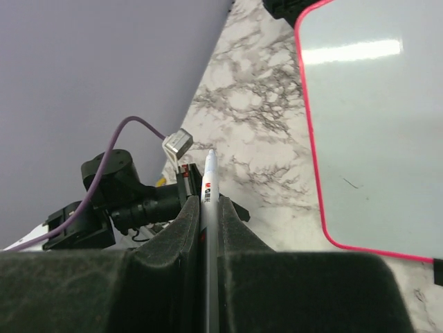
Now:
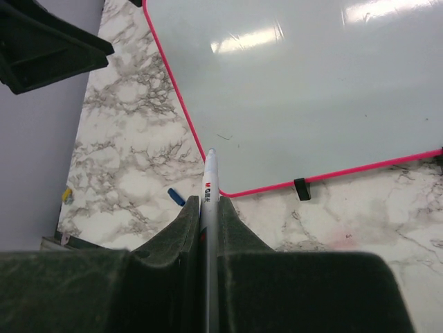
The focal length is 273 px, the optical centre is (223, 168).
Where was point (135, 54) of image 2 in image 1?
[255, 62]
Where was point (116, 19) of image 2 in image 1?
[242, 24]
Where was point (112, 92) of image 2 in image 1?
[224, 96]
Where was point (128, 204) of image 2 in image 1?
hidden
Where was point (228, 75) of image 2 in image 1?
[378, 120]
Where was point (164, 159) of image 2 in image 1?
[266, 179]
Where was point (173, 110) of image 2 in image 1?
[286, 130]
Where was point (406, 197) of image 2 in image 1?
out of view
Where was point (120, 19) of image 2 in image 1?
[245, 23]
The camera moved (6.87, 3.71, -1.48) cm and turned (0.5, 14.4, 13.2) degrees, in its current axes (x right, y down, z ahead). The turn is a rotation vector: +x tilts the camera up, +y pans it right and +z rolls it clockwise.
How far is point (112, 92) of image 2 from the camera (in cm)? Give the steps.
In image 1: (224, 96)
Lens distortion: small
With the camera's turn undone = (224, 96) rotated by (-0.5, -14.4, -13.2) degrees = (138, 106)
Disparity in x = 138 − 112 = 26 px
Pixels from centre = 138 − 223 = -85 px
Depth = (focal length × move right − pixels from centre × move ahead) / disparity = (273 × 6.87 − (-85) × (-1.48)) / 26 = (1875.51 − 125.8) / 26 = 1749.71 / 26 = 67.3 cm
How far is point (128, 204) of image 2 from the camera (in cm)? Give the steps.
In image 1: hidden, so can't triangulate
Depth by eye ≈ 55.9 cm
